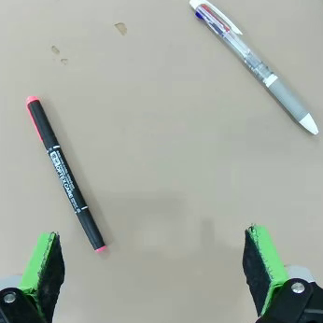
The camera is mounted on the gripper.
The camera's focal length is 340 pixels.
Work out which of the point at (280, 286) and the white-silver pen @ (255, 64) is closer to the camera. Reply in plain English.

In the depth comparison of the point at (280, 286) and the white-silver pen @ (255, 64), the closer one is the point at (280, 286).

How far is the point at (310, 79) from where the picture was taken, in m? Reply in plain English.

The point at (310, 79) sits 0.241m from the camera.

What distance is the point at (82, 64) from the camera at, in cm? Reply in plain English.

Looking through the camera, the point at (82, 64) is about 25.9cm away.

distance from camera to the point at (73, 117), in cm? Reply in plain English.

In camera coordinates, the point at (73, 117) has a depth of 25.6cm.

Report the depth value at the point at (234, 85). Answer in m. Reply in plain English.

Looking through the camera, the point at (234, 85) is about 0.246m away.

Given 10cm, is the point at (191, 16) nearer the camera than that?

no

